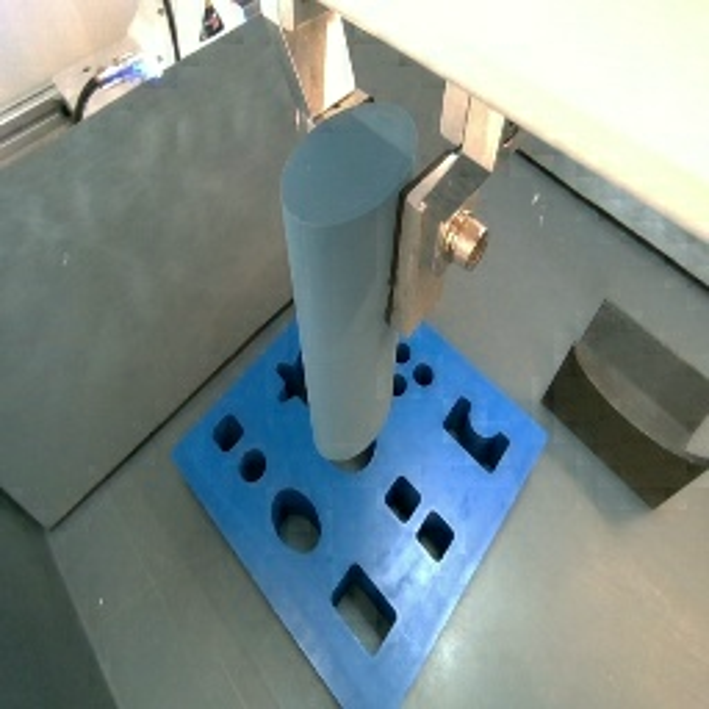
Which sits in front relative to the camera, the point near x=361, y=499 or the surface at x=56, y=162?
point near x=361, y=499
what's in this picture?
a robot gripper holds a grey oval-shaped peg over a blue board with variously shaped holes, with a dark block with a curved cutout sitting off to the right.
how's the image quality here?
it's a bit soft and low-res, with a bright, washed-out area at the top right, but the main things are easy to make out.
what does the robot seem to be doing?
it looks like it's putting a peg into a matching hole in a board, or taking it out.
